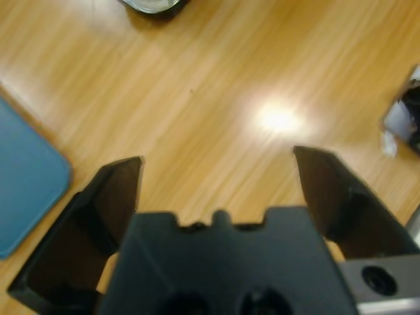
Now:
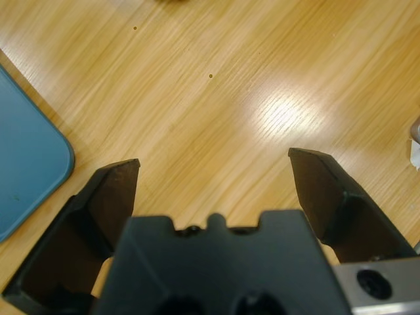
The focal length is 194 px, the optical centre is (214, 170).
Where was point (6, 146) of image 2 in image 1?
[7, 169]
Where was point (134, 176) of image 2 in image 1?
on the gripper
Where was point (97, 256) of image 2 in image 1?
on the gripper
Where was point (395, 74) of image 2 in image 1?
[359, 74]
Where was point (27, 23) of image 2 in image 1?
[21, 56]
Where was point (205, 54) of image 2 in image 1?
[185, 71]
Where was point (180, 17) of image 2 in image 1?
[160, 41]
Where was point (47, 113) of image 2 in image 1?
[44, 135]
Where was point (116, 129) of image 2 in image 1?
[108, 145]
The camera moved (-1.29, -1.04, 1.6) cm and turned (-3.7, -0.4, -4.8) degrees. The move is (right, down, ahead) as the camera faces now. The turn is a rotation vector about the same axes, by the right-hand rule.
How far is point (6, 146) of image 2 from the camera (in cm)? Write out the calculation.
Same point in image 1: (7, 169)
Lens distortion: too large to triangulate
Depth ≈ 21.8 cm
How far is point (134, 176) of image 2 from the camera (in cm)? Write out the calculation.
Same point in image 1: it moves with the camera, so can't triangulate
Depth ≈ 11.1 cm
